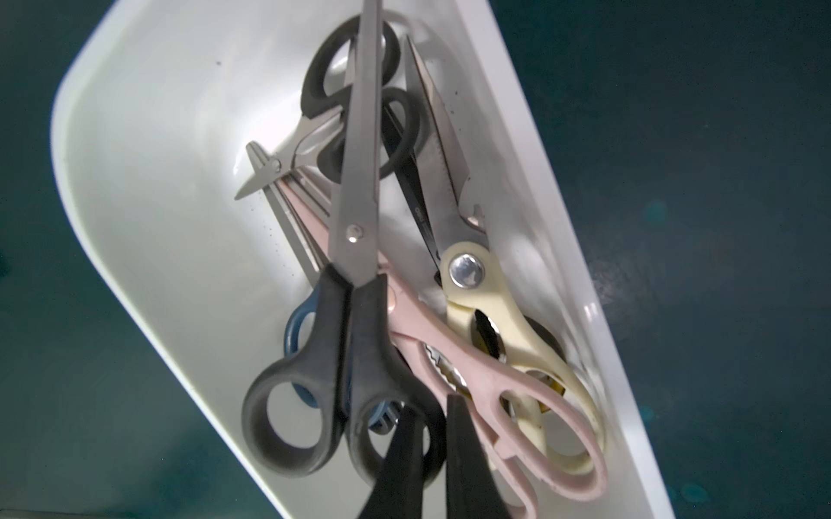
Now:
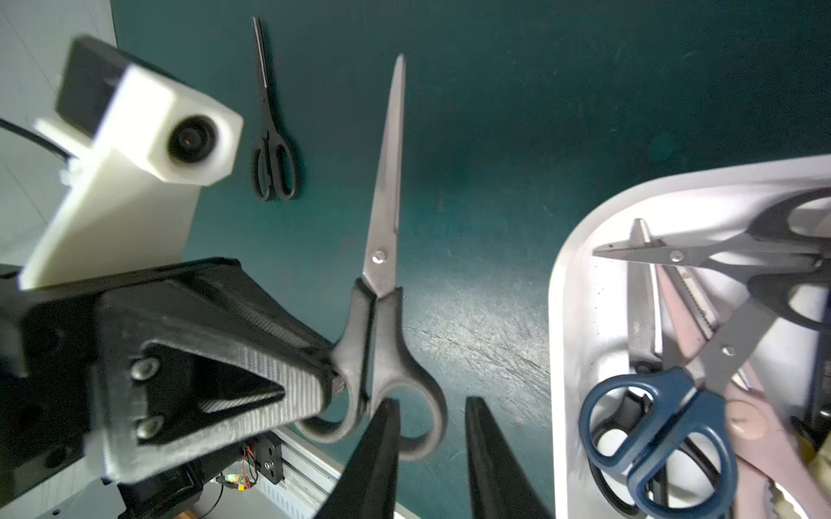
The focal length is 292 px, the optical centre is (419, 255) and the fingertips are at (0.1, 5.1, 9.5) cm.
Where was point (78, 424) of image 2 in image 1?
out of view
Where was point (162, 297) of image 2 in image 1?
out of view
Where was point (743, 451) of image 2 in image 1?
[392, 325]
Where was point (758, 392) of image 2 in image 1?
[384, 265]
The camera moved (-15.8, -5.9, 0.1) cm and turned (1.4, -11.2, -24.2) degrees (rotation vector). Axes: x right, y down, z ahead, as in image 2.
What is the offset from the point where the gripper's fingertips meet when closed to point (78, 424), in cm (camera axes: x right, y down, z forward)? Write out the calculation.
In image 1: out of view, so can't triangulate
Depth by eye: about 9.6 cm
Right of the camera: about -11.3 cm
Down from the camera: about 5.2 cm
Offset = (right, down, depth) - fingertips = (-11.3, 5.2, 9.6) - (0.1, 5.1, 9.5) = (-11.4, 0.1, 0.1) cm
Is that point where the fingertips would close? no
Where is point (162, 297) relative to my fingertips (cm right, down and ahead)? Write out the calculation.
In image 1: out of view, so can't triangulate
Depth by eye: about 10.1 cm
Right of the camera = (x - centre x) * depth / focal length = (162 - 419) * 10.1 / 292 = -8.9 cm
Down from the camera = (y - centre y) * depth / focal length = (297 - 255) * 10.1 / 292 = 1.5 cm
Offset = (right, down, depth) - fingertips = (-8.9, 1.5, 10.1) - (0.1, 5.1, 9.5) = (-9.0, -3.6, 0.6) cm
Is that point where the fingertips would close? no
